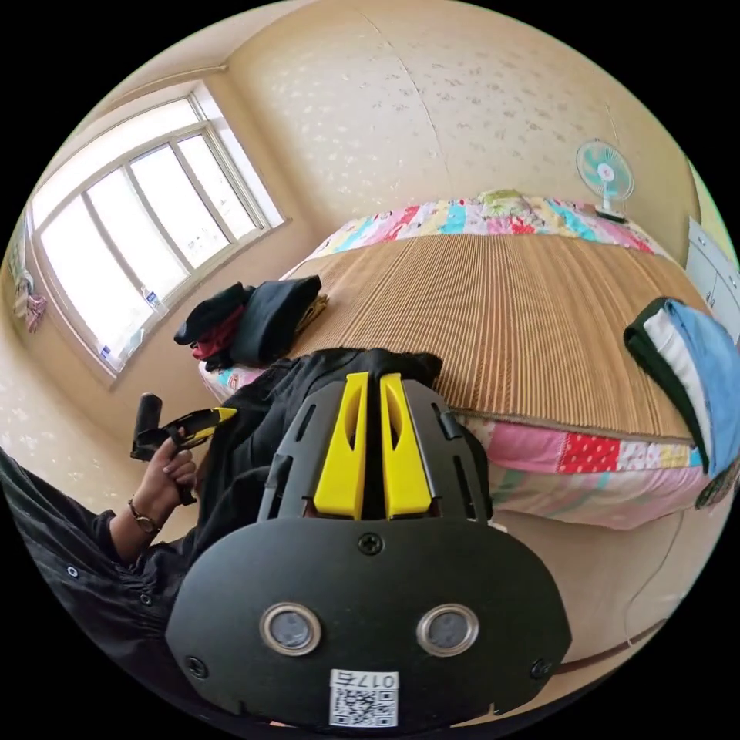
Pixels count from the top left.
please estimate depth for the woven mat at (539, 307)
Use cm. Tell me briefly. From the viewpoint of this photo, the woven mat at (539, 307) is 40.8 cm away.
please estimate depth for the spot at (496, 392)
Use cm. Tell me briefly. From the viewpoint of this photo, the spot at (496, 392) is 33.1 cm away.
please estimate depth for the spot at (529, 251)
Use cm. Tell me briefly. From the viewpoint of this photo, the spot at (529, 251) is 56.9 cm away.
